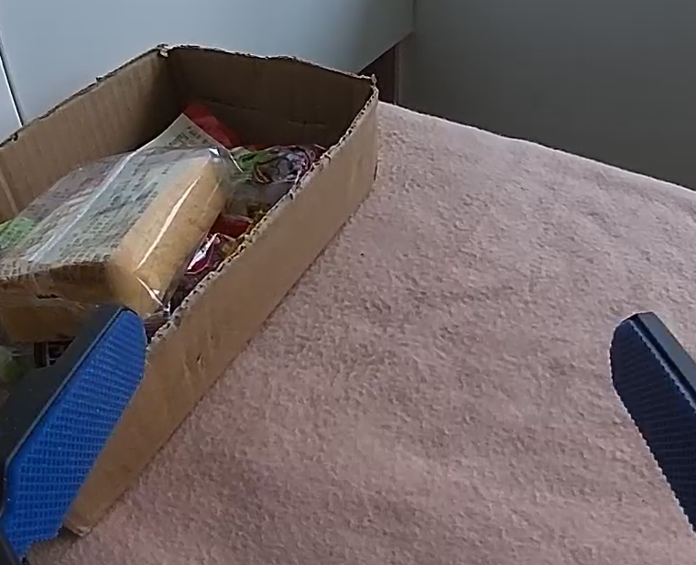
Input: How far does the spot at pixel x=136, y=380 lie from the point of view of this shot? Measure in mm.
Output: Approximately 110 millimeters
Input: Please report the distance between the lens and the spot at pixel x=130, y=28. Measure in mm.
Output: Approximately 380 millimeters
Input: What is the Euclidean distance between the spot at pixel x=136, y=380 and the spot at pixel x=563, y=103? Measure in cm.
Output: Approximately 78.6 centimeters
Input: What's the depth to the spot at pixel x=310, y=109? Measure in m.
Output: Approximately 0.326 meters
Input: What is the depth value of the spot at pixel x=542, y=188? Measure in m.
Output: Approximately 0.323 meters
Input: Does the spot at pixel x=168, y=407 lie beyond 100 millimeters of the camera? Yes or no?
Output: Yes
